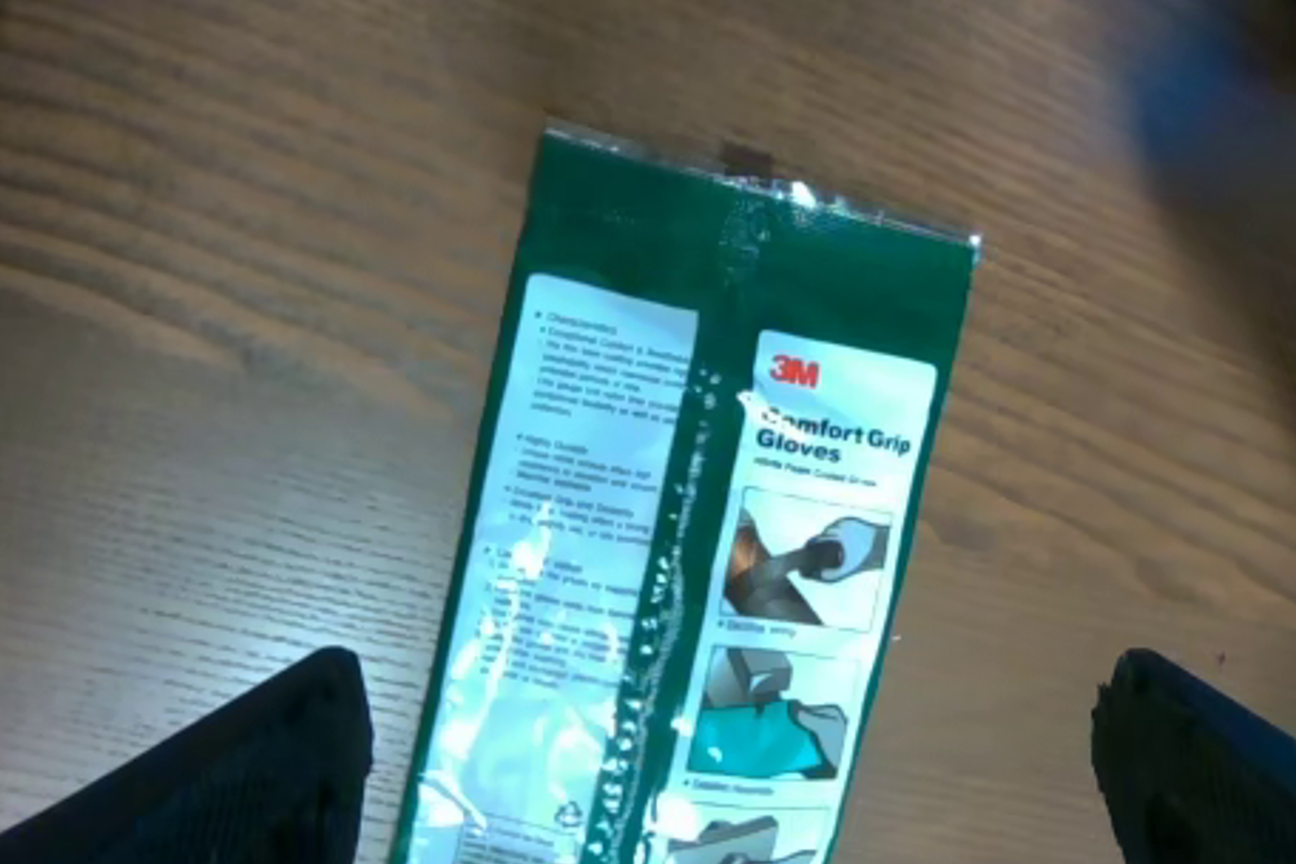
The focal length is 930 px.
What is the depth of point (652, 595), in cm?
27.2
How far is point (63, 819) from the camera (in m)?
0.06
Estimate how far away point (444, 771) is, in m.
0.27
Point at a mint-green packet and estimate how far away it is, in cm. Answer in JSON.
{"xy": [734, 314], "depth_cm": 27.6}
